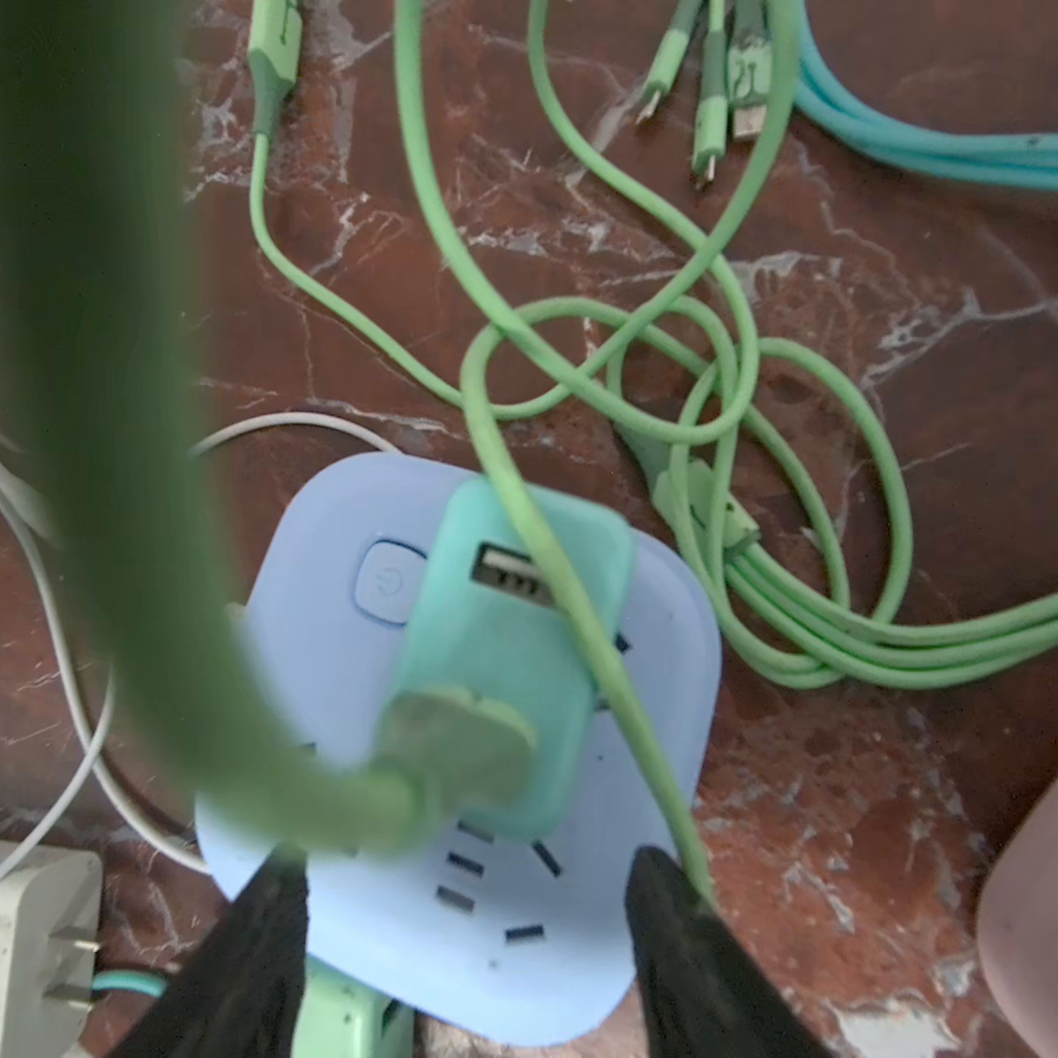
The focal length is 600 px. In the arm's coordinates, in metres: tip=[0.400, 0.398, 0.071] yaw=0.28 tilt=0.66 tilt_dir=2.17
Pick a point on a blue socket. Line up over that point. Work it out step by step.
Blue socket: at (332, 697)
Where the gripper would land: (482, 825)
Offset right in the picture ≈ -0.031 m
Offset up in the picture ≈ 0.022 m
Picture right, in the arm's axes = (cos(yaw), sin(yaw)) = (cos(0.28), sin(0.28)) = (0.961, 0.276)
Picture up, in the arm's axes = (-sin(yaw), cos(yaw)) = (-0.276, 0.961)
Move = offset right * picture right + offset up * picture up = -0.031 * (0.961, 0.276) + 0.022 * (-0.276, 0.961) = (-0.036, 0.013) m
Goal = tip + move = (0.400, 0.398) + (-0.036, 0.013) = (0.364, 0.411) m
Length of the move = sqrt((-0.036)^2 + 0.013^2) = 0.038 m
Lined up before moving (within 0.02 m)? 0.038 >= 0.02, so no
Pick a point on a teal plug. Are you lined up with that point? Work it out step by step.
Teal plug: at (506, 659)
Where the gripper would land: (482, 825)
Offset right in the picture ≈ 0.012 m
Offset up in the picture ≈ 0.032 m
Picture right, in the arm's axes = (cos(yaw), sin(yaw)) = (cos(0.28), sin(0.28)) = (0.961, 0.276)
Picture up, in the arm's axes = (-sin(yaw), cos(yaw)) = (-0.276, 0.961)
Move = offset right * picture right + offset up * picture up = 0.012 * (0.961, 0.276) + 0.032 * (-0.276, 0.961) = (0.003, 0.034) m
Goal = tip + move = (0.400, 0.398) + (0.003, 0.034) = (0.403, 0.432) m
Length of the move = sqrt(0.003^2 + 0.034^2) = 0.034 m
Lined up (within 0.02 m)? 0.034 >= 0.02, so no
